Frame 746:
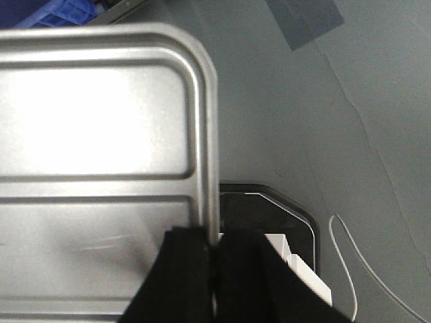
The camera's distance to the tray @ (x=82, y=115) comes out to 0.12 m.
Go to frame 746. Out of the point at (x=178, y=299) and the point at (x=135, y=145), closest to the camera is the point at (x=178, y=299).
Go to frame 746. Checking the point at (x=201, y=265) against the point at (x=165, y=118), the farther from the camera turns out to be the point at (x=165, y=118).
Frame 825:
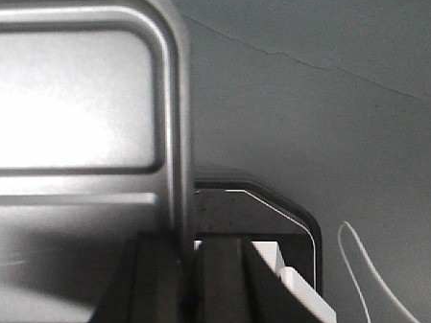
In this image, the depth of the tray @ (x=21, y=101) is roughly 0.11 m.
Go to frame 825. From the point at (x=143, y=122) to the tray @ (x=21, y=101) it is 0.03 m.
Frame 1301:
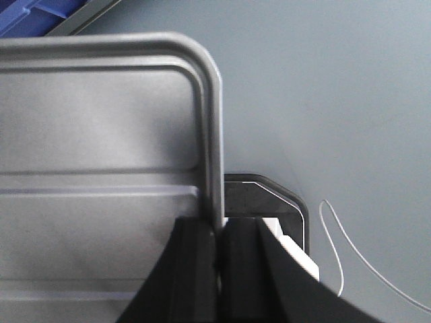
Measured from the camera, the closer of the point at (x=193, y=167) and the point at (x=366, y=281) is the point at (x=193, y=167).
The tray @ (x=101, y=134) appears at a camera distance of 0.12 m.
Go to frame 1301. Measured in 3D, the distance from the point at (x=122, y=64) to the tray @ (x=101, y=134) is 0.03 m.
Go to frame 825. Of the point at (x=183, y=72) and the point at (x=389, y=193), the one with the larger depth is the point at (x=389, y=193).
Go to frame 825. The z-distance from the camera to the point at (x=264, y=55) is 0.90 m.
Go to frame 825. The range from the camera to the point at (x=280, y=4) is 0.89 m.
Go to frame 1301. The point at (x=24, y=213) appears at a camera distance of 0.13 m.
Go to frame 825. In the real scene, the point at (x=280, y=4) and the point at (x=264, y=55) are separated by 0.10 m, point to point.
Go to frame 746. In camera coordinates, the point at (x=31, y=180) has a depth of 0.12 m.
